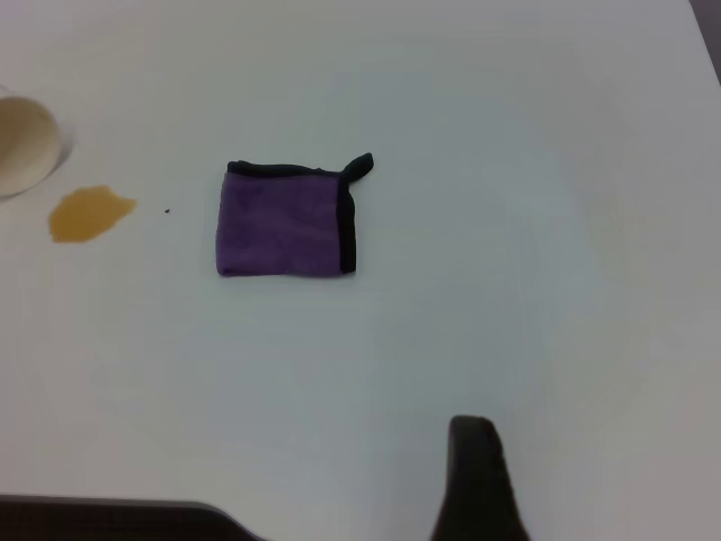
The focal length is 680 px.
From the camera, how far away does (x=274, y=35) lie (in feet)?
2.334

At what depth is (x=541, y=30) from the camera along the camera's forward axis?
0.715 m

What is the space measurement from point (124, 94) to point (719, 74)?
0.581 meters

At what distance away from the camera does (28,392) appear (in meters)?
0.502

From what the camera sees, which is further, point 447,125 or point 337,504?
point 447,125

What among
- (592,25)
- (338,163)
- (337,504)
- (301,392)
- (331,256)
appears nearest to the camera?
(337,504)

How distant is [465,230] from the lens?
57.9 cm

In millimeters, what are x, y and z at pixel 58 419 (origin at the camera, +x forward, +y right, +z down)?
(491, -210, 102)

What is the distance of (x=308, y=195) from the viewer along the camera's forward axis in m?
0.583

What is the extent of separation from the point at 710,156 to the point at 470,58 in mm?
242

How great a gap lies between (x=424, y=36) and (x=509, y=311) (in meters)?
0.329

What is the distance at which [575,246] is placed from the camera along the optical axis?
22.43 inches

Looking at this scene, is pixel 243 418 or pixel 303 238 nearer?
pixel 243 418

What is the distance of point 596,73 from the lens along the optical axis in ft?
2.231

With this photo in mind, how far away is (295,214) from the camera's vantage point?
0.574m

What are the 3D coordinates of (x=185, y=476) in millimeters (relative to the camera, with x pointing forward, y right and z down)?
(469, -115, 136)

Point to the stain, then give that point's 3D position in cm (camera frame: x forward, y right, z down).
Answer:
[87, 213], at (58.9, -22.8, -5.4)

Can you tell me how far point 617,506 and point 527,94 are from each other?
0.389 metres

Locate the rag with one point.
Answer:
(286, 222)
